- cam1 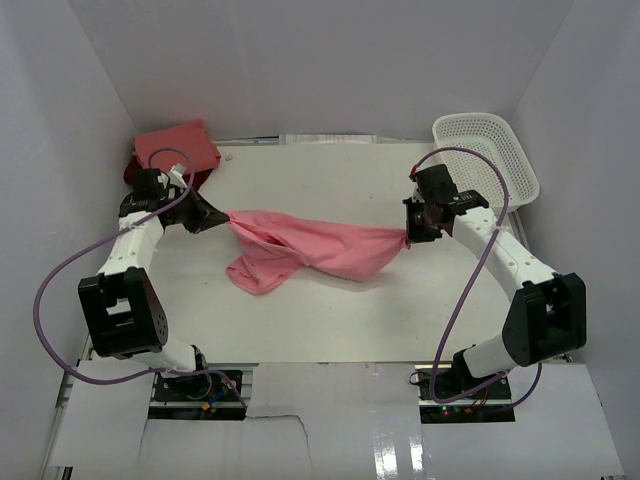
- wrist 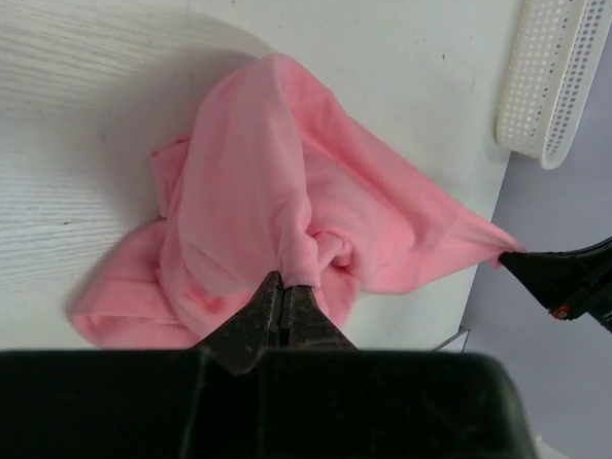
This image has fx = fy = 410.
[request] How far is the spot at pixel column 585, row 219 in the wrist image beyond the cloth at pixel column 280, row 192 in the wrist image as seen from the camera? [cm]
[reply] Around 61.2 centimetres.
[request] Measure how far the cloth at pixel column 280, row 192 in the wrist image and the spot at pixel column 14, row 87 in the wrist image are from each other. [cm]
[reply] Around 13.6 centimetres.
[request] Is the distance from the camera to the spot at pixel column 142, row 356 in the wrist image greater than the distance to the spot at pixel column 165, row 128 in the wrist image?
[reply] No.
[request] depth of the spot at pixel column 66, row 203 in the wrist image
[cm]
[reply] Around 21.8 centimetres.
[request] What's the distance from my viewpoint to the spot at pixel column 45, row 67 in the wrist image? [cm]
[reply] Around 19.4 centimetres.
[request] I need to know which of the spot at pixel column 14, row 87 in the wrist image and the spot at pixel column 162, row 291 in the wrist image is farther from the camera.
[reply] The spot at pixel column 162, row 291 in the wrist image.
